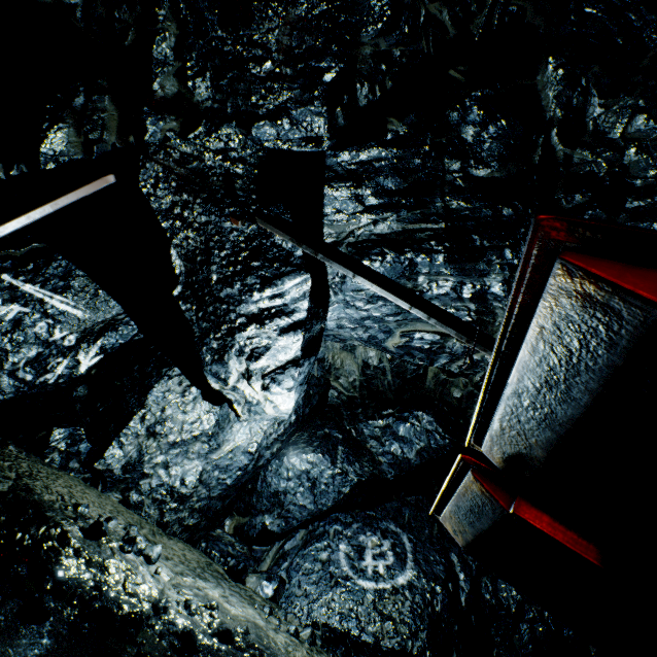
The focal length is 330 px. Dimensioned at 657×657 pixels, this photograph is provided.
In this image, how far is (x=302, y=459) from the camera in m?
9.17

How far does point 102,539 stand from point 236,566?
371 cm

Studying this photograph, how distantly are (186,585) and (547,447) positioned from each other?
626cm

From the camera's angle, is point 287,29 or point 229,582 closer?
point 287,29

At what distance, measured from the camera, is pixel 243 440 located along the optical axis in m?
8.66

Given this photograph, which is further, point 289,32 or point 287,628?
point 287,628

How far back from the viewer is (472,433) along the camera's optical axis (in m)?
2.15

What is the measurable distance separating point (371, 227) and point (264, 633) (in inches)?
256

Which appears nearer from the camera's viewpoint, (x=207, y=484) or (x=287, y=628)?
(x=287, y=628)

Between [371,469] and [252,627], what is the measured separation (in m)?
4.99

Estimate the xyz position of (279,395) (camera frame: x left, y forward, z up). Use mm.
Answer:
(968, 6556, -1339)

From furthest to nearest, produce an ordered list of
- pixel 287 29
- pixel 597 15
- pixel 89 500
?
1. pixel 89 500
2. pixel 597 15
3. pixel 287 29

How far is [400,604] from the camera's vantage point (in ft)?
23.2

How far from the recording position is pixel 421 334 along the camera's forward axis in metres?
7.09

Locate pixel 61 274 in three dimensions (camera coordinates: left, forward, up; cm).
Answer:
(503, 621, 102)

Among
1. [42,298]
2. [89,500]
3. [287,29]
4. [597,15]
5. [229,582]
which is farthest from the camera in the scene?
[229,582]

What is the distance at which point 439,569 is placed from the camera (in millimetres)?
7684

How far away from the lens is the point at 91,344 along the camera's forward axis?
682 cm

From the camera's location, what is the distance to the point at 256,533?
8793 mm

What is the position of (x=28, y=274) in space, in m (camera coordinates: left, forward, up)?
(5.35, 5.89, 0.97)

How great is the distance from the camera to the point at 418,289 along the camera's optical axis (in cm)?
597

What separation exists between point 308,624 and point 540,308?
8587 millimetres

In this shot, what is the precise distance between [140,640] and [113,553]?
1.27m
